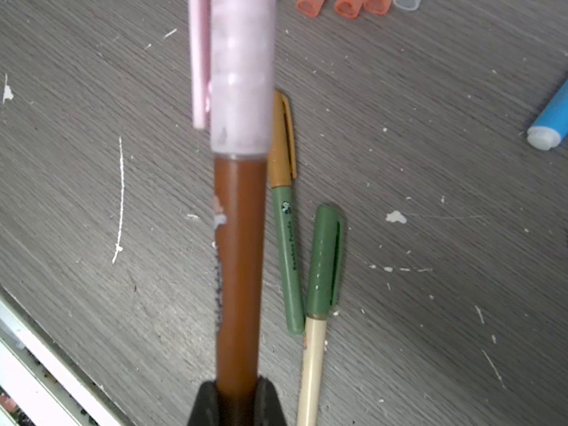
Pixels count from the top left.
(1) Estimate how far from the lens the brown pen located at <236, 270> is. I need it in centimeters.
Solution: about 7.8 cm
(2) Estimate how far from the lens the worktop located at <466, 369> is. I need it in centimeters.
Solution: about 21.4 cm
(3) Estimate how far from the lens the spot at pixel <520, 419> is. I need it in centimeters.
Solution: about 21.2 cm
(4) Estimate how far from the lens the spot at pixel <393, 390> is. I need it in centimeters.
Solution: about 21.5 cm
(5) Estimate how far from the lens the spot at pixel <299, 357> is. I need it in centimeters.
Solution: about 21.7 cm
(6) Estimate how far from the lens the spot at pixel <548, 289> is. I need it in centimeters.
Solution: about 21.6 cm
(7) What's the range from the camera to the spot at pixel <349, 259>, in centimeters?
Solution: about 22.0 cm
